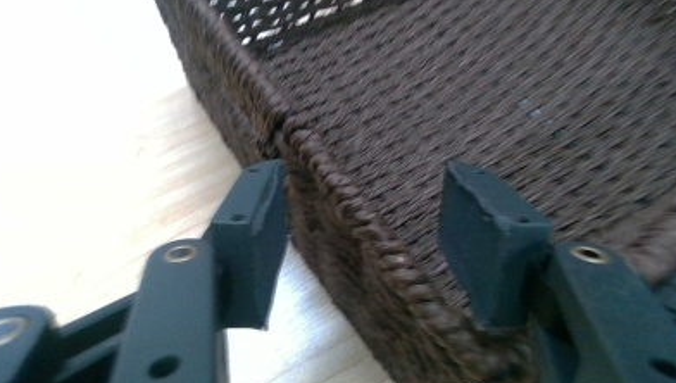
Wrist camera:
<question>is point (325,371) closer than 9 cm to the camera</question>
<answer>No.</answer>
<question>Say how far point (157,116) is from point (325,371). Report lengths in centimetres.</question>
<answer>Around 20.4 cm.</answer>
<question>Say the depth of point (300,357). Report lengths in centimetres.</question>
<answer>Around 19.0 cm.</answer>
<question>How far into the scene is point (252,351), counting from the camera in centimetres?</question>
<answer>Around 19.1 cm.</answer>
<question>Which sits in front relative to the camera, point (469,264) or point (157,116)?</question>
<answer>Point (469,264).</answer>
